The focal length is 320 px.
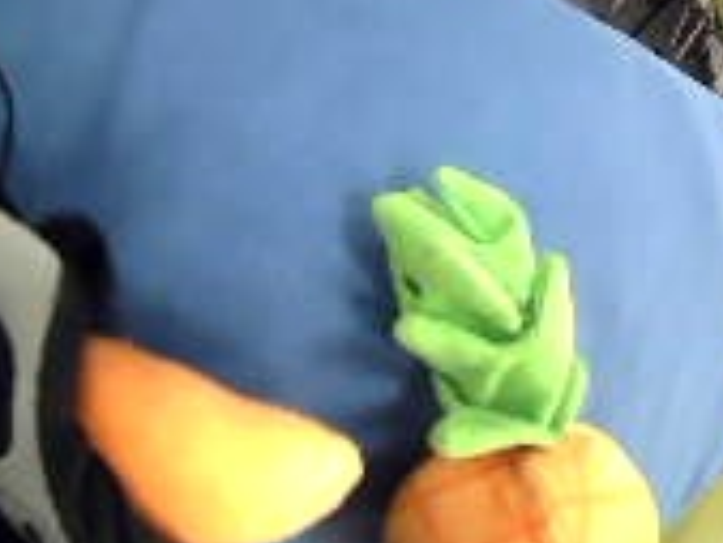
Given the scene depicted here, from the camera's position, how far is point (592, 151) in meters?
0.100

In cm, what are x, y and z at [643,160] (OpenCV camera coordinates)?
(13.4, -4.7, 10.9)

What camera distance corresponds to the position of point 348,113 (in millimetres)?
84

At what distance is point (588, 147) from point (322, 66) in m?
0.105

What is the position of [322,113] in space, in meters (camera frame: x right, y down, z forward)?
(-0.012, -0.042, 0.083)

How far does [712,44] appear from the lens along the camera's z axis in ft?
3.327

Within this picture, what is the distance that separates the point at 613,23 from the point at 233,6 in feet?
6.440

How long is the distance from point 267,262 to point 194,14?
0.074 meters

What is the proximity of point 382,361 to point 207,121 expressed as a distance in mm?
80

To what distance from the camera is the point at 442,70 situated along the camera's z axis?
83 millimetres

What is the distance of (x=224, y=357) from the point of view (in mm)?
86

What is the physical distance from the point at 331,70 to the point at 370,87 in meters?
0.012

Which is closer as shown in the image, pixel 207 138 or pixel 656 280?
pixel 207 138

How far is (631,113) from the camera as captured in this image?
10.4 cm

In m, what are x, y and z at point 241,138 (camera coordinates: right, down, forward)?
(-0.033, -0.032, 0.079)

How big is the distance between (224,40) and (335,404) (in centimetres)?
10.4

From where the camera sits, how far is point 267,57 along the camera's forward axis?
7.8 centimetres

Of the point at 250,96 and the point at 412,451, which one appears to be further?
the point at 412,451

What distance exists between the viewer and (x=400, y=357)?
96mm

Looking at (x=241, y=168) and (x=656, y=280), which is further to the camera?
(x=656, y=280)

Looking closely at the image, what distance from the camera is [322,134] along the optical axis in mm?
84
